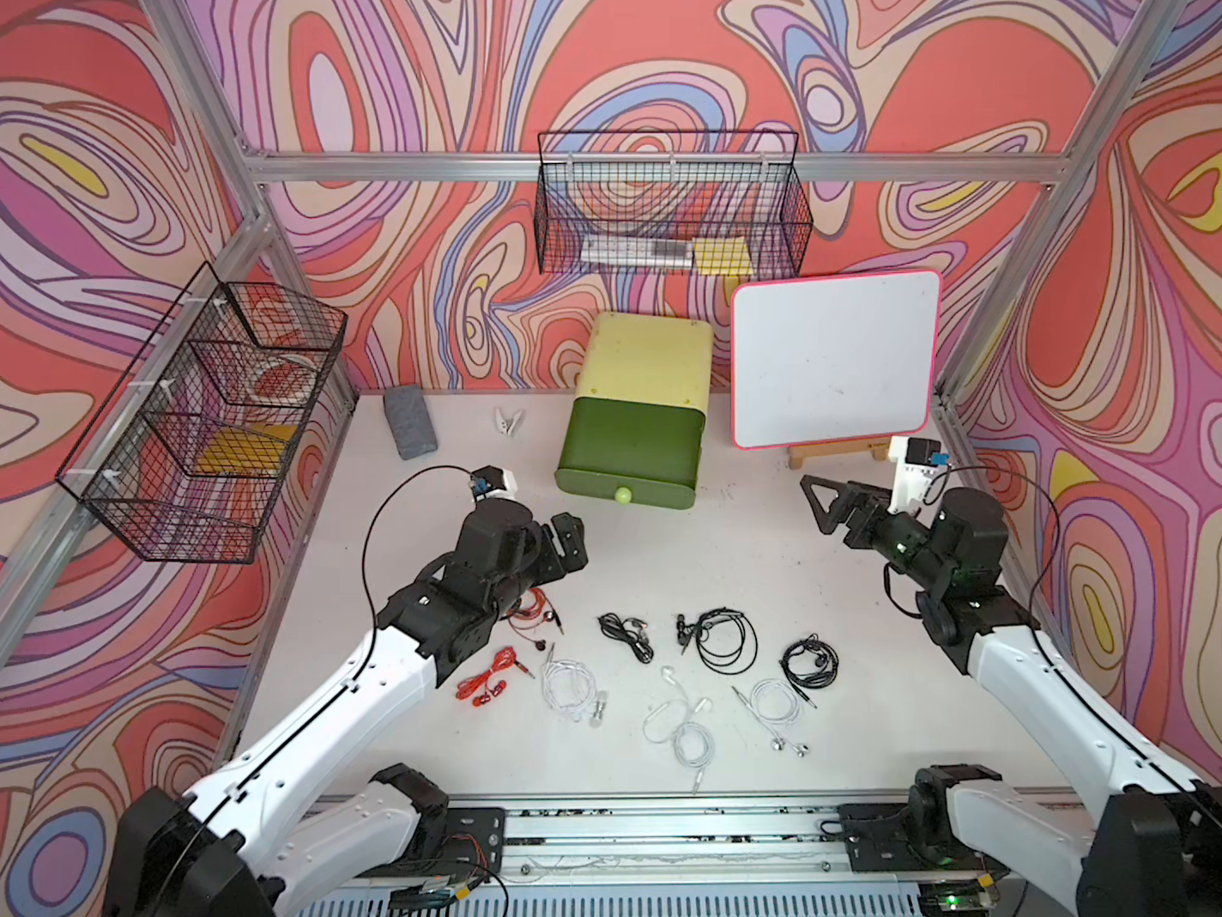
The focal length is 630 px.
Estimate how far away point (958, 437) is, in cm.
121.5
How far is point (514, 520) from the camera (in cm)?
60.1
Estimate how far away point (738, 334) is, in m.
1.00
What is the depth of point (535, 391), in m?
1.26
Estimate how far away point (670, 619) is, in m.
0.93
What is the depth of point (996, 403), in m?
1.11
